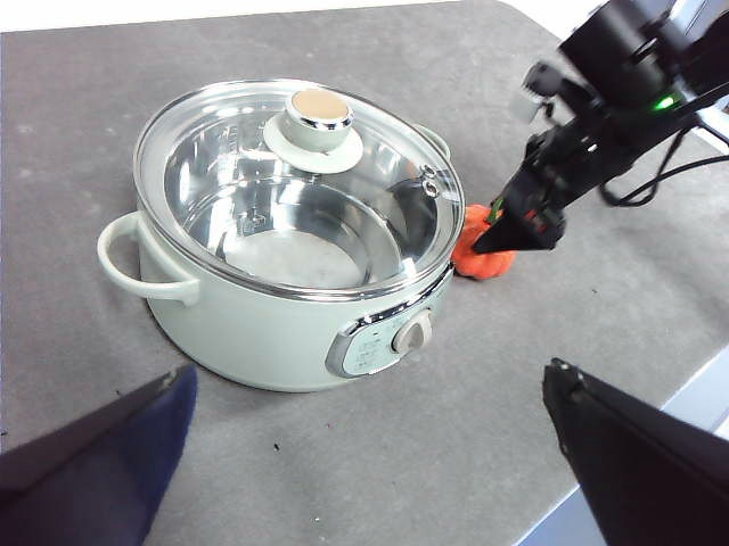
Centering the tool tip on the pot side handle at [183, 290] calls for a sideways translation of twelve centimetres left.
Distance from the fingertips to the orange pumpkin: forty centimetres.
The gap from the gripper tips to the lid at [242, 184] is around thirty-six centimetres.
